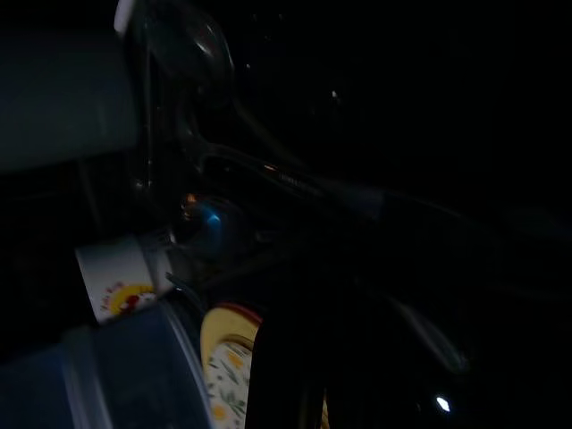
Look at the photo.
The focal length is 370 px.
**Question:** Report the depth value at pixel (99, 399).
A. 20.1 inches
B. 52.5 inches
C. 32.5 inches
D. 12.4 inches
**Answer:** D

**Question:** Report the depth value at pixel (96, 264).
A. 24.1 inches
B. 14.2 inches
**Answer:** B

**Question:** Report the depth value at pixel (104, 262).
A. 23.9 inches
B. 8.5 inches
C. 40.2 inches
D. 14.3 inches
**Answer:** D

